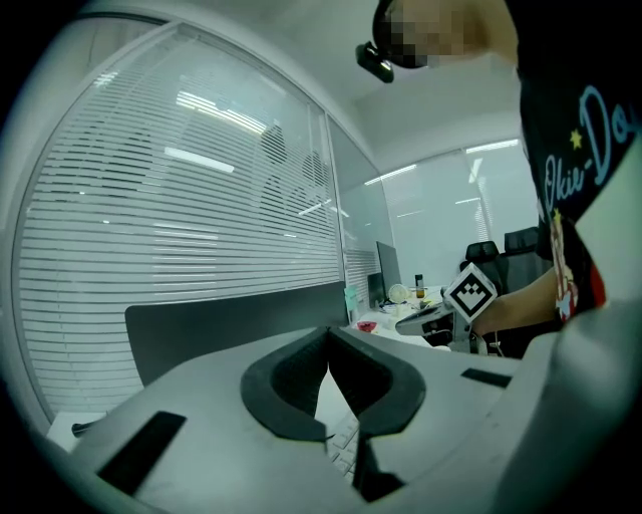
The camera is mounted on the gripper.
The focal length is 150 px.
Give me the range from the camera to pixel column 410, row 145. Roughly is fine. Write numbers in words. one hundred sixty-eight centimetres
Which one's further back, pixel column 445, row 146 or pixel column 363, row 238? pixel column 445, row 146
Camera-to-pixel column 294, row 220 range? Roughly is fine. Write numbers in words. sixty-seven centimetres
